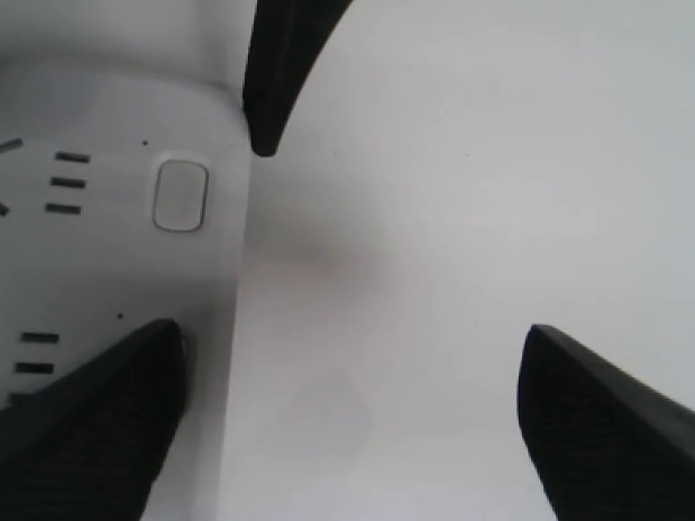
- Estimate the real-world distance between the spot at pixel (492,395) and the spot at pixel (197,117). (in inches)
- 4.6 in
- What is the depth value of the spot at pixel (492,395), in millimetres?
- 171 mm
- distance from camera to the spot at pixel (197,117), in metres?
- 0.135 m
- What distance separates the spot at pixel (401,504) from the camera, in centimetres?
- 15.8 cm
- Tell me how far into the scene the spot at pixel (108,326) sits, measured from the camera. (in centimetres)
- 12.2 cm
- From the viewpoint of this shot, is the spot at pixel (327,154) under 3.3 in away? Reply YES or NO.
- NO
